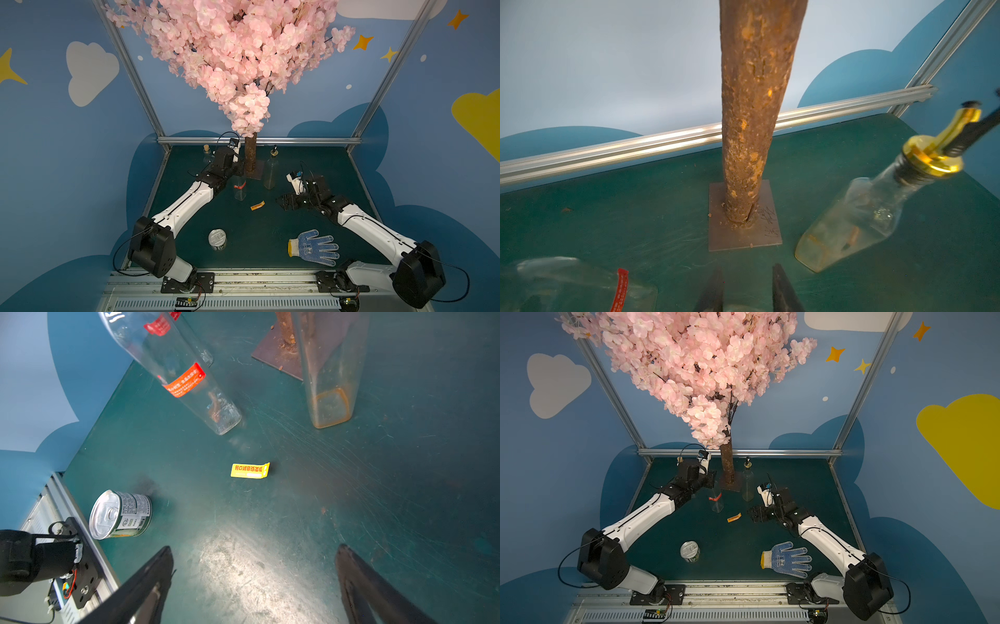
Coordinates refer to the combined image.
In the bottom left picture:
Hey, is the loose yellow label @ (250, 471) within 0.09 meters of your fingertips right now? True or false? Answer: false
